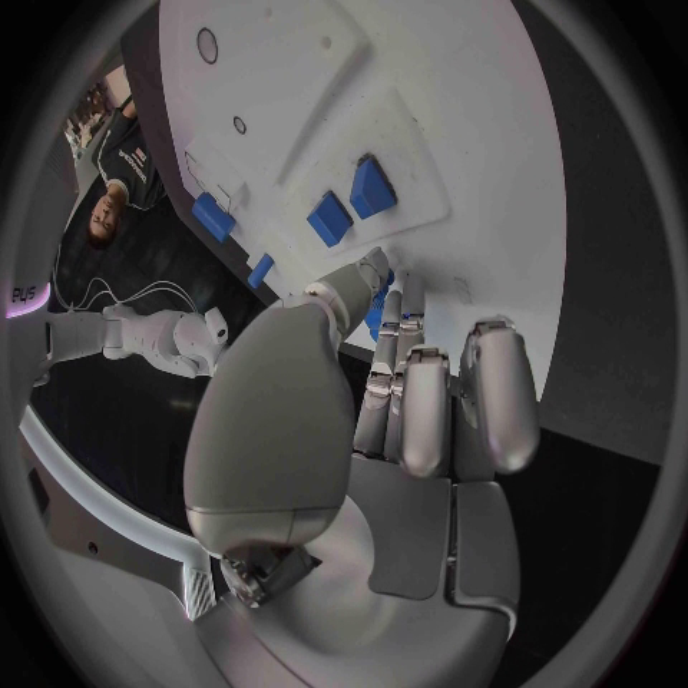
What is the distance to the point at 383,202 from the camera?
80 millimetres

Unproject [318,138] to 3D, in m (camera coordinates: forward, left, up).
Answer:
(0.085, 0.016, 0.091)

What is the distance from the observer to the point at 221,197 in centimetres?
15.5

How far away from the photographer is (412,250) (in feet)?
0.366

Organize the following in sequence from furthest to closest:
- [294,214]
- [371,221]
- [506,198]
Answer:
[294,214] > [371,221] > [506,198]

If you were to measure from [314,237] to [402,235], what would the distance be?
0.238 feet

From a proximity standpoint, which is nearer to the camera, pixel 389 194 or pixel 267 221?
pixel 389 194

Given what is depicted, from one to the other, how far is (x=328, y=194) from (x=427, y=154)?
0.059 m

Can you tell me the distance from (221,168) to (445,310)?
0.224 meters

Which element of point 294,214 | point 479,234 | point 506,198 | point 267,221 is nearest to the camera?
point 506,198

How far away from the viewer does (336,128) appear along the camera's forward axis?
2.98 inches

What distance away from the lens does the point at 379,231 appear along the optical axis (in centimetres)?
10.6

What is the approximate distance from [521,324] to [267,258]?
255 mm

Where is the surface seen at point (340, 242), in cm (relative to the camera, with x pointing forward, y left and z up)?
(13.5, 0.5, 5.9)

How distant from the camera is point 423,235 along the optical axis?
98mm

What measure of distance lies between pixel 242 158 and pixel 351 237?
0.383 feet

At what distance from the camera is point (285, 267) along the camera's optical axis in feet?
0.760

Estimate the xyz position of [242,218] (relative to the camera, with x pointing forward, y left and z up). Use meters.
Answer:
(0.218, 0.139, 0.134)

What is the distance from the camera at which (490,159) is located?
4.9 centimetres

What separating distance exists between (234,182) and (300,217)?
8.6 cm

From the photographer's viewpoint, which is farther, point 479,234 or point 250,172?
point 250,172

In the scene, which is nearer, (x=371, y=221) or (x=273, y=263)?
(x=371, y=221)

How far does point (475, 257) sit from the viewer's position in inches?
3.41
